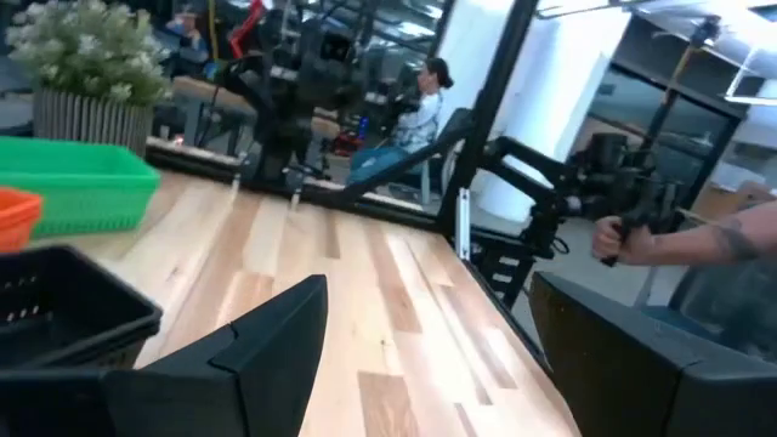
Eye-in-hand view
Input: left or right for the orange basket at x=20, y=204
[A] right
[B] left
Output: B
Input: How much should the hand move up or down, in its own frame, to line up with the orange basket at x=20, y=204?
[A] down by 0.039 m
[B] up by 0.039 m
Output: A
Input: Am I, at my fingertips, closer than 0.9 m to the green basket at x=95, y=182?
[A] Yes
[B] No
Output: A
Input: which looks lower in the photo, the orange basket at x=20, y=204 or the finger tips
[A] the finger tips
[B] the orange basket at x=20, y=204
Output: A
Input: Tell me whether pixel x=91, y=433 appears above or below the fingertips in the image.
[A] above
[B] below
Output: B
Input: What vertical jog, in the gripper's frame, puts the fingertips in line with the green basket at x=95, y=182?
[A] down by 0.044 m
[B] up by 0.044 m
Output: A
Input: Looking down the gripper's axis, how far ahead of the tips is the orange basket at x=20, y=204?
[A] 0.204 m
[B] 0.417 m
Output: A
